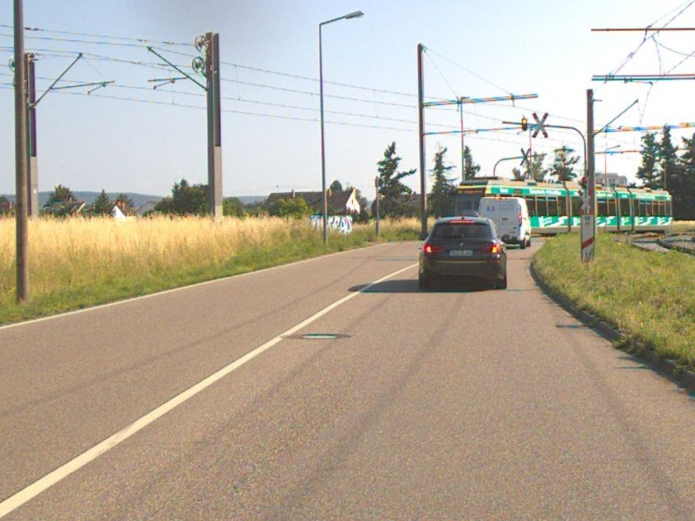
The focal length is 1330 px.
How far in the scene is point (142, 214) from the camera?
42.1 m

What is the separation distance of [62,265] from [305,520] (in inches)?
845

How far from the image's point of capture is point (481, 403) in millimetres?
10712

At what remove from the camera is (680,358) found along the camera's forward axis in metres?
13.1

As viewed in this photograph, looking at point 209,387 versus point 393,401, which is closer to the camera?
point 393,401

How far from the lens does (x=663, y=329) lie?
14.4m

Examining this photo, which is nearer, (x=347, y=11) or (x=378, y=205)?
(x=347, y=11)

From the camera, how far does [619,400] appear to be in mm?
10907

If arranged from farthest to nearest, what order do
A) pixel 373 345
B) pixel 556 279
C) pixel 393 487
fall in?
1. pixel 556 279
2. pixel 373 345
3. pixel 393 487

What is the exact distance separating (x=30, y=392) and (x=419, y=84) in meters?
66.5

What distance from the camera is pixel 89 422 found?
10140 mm

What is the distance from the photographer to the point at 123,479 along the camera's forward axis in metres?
7.92

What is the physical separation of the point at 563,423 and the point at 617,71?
3925 cm

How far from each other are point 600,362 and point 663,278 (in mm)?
7036

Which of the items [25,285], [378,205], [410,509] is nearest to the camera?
[410,509]

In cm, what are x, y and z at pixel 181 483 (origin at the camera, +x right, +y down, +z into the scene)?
(-95, 122, 775)

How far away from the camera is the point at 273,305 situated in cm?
2250

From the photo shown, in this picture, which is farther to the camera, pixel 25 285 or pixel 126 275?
pixel 126 275

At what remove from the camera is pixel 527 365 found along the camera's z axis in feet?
44.3

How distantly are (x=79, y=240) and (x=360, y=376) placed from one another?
21.9m

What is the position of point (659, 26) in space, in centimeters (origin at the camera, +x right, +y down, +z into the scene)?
(1129, -806, 4735)

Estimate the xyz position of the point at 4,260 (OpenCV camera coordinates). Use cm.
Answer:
(-643, 1, 2562)

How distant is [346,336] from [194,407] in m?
6.18
